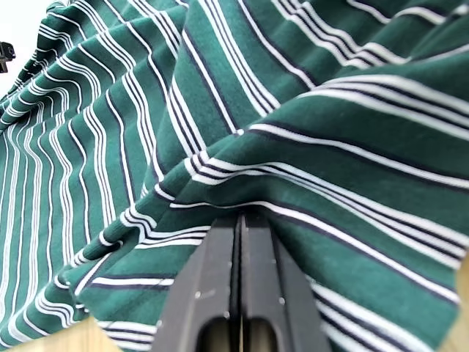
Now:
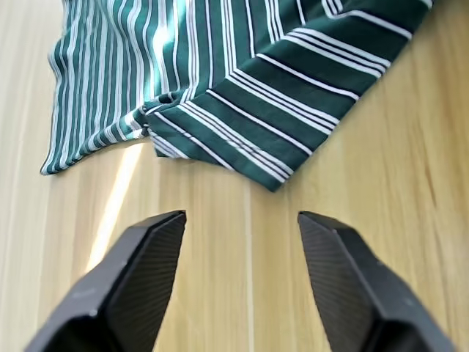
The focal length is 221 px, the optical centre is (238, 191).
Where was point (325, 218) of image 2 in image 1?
on the gripper
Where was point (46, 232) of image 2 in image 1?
out of view
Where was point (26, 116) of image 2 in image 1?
out of view
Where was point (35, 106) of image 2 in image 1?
out of view
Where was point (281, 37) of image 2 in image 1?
moved
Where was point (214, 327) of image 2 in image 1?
out of view
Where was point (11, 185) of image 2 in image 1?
out of view
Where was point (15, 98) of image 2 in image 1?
out of view
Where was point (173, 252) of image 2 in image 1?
on the gripper
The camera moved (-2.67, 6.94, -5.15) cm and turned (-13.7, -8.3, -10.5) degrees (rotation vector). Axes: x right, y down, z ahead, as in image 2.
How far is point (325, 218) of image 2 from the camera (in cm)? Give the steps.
Same point in image 1: it moves with the camera, so can't triangulate
Estimated depth ≈ 8.4 cm
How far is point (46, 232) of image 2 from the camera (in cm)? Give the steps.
Same point in image 1: out of view, so can't triangulate
Estimated depth ≈ 27.7 cm
